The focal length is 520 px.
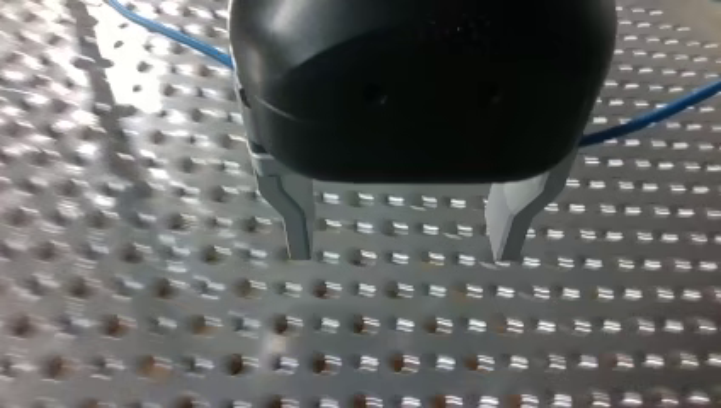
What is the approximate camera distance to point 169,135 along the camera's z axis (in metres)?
0.23

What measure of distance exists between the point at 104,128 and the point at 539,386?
0.20 meters

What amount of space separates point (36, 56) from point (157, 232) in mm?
113

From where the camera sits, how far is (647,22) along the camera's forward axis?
1.076ft

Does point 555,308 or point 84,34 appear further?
point 84,34

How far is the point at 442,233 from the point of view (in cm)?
22.0

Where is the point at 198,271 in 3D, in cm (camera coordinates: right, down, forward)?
(-6.3, 1.9, 19.4)

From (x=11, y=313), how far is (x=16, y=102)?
99mm

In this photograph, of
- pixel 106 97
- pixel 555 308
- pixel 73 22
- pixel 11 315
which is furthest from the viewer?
pixel 73 22

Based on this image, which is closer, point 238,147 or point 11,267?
point 11,267

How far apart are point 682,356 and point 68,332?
0.23 meters

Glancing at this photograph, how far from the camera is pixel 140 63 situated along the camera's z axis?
0.803ft

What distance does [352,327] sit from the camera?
191mm

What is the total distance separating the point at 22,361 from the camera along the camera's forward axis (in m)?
0.17

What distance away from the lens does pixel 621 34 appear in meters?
0.32

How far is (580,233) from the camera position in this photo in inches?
9.10

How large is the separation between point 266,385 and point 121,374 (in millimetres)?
47

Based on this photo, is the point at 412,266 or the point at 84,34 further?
the point at 84,34

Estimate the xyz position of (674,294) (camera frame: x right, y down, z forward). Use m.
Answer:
(0.131, 0.032, 0.222)

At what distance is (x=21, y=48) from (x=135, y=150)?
82mm

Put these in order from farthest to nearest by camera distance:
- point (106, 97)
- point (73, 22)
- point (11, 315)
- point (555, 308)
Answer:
1. point (73, 22)
2. point (106, 97)
3. point (555, 308)
4. point (11, 315)

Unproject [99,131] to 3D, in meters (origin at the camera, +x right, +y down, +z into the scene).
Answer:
(-0.113, -0.038, 0.221)

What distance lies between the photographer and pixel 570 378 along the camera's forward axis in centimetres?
19.4
